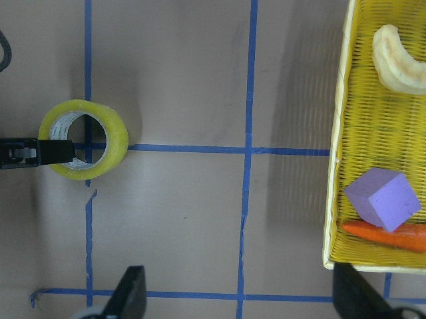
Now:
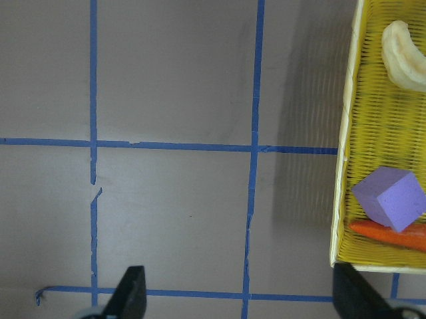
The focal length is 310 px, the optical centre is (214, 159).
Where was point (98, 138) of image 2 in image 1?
[92, 141]
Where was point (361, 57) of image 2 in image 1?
[352, 60]
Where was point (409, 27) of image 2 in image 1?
[399, 31]
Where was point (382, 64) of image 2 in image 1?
[373, 67]
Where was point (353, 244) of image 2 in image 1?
[345, 245]
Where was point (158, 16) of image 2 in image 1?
[153, 20]
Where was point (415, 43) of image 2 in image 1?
[405, 46]
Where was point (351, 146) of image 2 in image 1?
[343, 148]
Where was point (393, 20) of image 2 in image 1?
[383, 24]
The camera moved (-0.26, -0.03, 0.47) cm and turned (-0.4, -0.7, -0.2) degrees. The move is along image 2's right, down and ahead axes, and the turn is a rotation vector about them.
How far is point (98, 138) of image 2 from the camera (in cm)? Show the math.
In image 1: (92, 141)
Lens distortion: small
With the camera's turn undone = (92, 141) rotated by (0.4, 0.7, 0.2) degrees = (96, 139)
Disparity in x = 96 - 98 = -2 px, too small to triangulate
Depth by eye ~ 46.9 cm
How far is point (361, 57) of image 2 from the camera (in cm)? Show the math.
In image 1: (352, 60)
Lens distortion: small
With the camera's turn undone = (352, 60) rotated by (0.4, 0.7, 0.2) degrees = (357, 58)
Disparity in x = 357 - 361 = -4 px, too small to triangulate
Depth by eye ~ 44.5 cm
